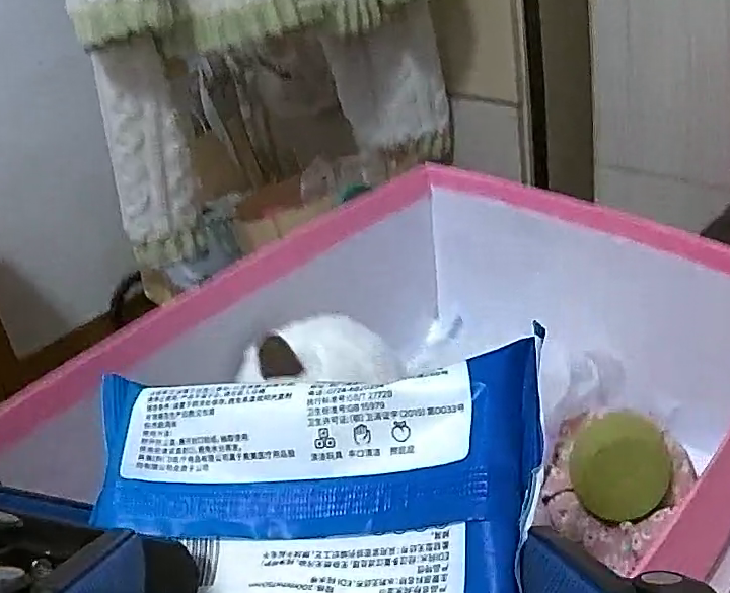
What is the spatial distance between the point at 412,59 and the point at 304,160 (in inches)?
16.00

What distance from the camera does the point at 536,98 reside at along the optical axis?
82.6 centimetres

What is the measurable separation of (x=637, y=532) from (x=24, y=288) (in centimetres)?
147.9

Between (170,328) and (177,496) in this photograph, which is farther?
(170,328)

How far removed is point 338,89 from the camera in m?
1.255

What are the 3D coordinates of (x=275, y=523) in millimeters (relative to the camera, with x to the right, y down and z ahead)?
(-19, 49, 157)

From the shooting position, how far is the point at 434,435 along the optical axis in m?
0.159

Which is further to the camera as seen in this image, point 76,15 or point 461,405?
point 76,15

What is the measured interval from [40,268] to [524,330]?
1357 millimetres

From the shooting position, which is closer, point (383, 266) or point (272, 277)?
point (272, 277)

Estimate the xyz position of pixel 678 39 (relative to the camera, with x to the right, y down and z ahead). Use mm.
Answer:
(408, -341, 884)

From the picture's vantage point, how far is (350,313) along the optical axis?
0.376 meters

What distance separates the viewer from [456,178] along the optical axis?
378 millimetres

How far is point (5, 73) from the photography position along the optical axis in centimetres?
132.7

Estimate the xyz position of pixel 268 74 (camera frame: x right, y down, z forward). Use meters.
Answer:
(-0.185, -0.438, 1.430)

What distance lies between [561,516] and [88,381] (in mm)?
190

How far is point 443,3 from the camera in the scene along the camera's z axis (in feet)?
3.930

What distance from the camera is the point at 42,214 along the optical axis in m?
1.473

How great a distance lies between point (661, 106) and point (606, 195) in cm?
16.8

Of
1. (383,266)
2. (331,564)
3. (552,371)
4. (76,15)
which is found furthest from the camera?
(76,15)

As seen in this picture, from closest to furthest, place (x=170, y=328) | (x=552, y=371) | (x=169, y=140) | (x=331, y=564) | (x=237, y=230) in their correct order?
(x=331, y=564) < (x=170, y=328) < (x=552, y=371) < (x=169, y=140) < (x=237, y=230)

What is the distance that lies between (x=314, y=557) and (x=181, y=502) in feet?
0.116

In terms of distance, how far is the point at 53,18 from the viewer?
1363mm
